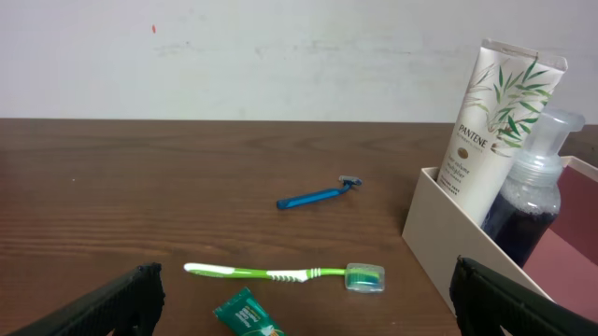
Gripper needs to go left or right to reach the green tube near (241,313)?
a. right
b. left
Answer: b
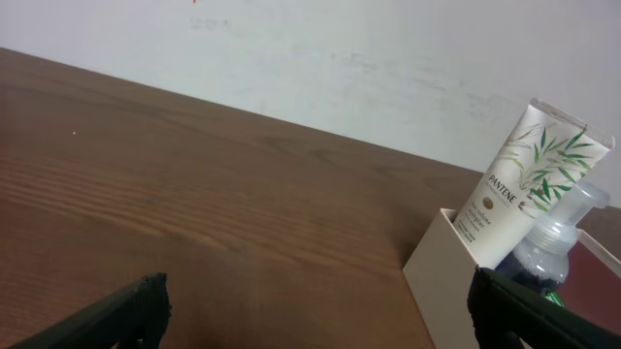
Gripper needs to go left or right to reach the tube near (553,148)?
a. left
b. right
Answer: b
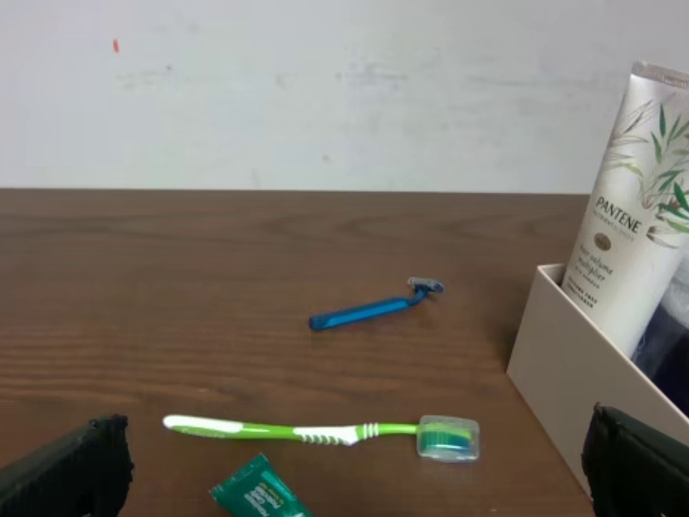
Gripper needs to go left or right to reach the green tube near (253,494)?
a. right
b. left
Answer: b
